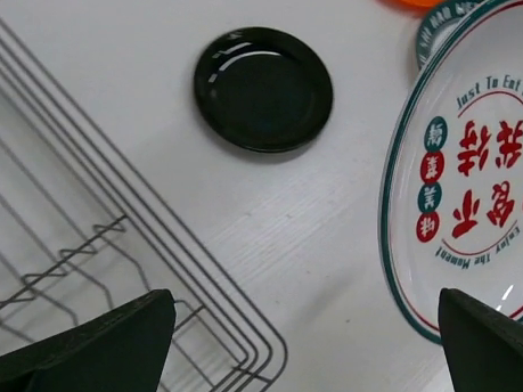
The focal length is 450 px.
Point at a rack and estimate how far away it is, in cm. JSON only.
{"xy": [64, 235], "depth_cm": 40.8}
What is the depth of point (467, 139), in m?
0.232
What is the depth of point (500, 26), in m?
0.209
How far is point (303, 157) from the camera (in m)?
0.481
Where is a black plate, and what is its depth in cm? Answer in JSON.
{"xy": [262, 84], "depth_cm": 48.4}
